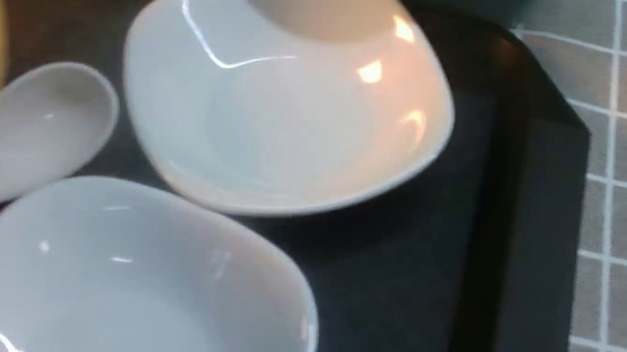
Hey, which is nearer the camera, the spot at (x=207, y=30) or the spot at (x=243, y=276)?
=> The spot at (x=243, y=276) is closest.
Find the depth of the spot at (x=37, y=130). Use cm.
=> The camera is 33.2 cm from the spot at (x=37, y=130).
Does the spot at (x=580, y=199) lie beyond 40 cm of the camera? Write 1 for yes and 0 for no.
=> 0
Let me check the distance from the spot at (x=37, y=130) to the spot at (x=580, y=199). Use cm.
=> About 20.7 cm.
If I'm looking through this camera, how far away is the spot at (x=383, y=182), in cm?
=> Around 31.2 cm.
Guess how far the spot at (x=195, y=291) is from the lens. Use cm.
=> Around 30.6 cm.
